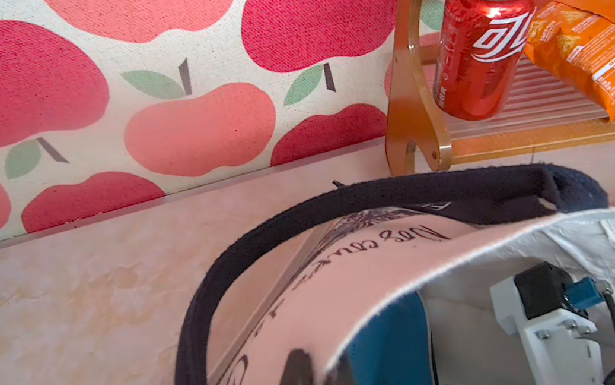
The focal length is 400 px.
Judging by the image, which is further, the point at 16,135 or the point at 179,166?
the point at 179,166

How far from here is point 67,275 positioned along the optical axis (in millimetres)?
484

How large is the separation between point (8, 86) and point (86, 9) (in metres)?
0.116

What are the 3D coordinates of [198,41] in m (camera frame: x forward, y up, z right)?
(0.407, 0.151, -0.115)

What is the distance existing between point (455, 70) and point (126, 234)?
0.420 metres

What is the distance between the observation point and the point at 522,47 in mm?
293

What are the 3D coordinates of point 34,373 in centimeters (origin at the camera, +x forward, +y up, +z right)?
(42.8, -16.8, -27.7)

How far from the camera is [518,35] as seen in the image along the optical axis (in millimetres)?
280

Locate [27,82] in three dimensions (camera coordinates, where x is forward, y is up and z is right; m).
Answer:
(0.390, 0.105, -0.282)

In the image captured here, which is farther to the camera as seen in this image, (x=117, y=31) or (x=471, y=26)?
(x=117, y=31)

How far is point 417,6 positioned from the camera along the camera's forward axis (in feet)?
1.102

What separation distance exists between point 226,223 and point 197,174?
0.291 feet

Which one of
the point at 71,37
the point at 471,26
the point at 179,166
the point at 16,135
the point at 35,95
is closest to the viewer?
the point at 471,26

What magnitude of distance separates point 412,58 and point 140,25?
0.266 m

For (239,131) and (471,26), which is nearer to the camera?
(471,26)

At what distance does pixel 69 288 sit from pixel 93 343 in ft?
0.247

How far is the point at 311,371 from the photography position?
89mm

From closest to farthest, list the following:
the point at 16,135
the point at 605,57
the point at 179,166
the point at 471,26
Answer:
the point at 471,26, the point at 605,57, the point at 16,135, the point at 179,166

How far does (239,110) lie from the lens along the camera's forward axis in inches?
19.16

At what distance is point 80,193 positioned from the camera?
51.8 centimetres

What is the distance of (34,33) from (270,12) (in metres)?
0.224

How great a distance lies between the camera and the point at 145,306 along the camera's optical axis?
45.6 cm

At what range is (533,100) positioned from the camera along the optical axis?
0.358 m
